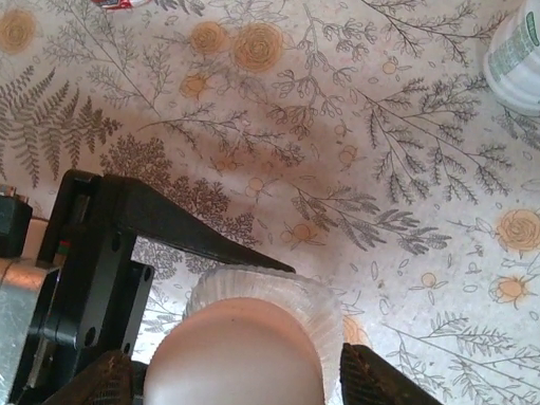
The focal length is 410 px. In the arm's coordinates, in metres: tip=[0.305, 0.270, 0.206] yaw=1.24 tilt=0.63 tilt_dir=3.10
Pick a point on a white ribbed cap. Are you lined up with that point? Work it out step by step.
White ribbed cap: pixel (247, 365)
Where the gripper would land if lowered vertically: (236, 368)
Offset right in the image ≈ 0.005 m
Offset up in the image ≈ 0.003 m
Image right, in the arm's axes = (cos(yaw), sin(yaw)) = (cos(1.24), sin(1.24)) = (0.325, 0.946)
Image up, in the arm's axes = (-sin(yaw), cos(yaw)) = (-0.946, 0.325)
Move = offset right * image right + offset up * image up = 0.005 * (0.325, 0.946) + 0.003 * (-0.946, 0.325) = (-0.001, 0.006) m
New position = tip + move = (0.305, 0.270) + (-0.001, 0.006) = (0.304, 0.276) m
Length of the move = sqrt((-0.001)^2 + 0.006^2) = 0.006 m
Lined up (within 0.02 m)? 0.006 < 0.02, so yes
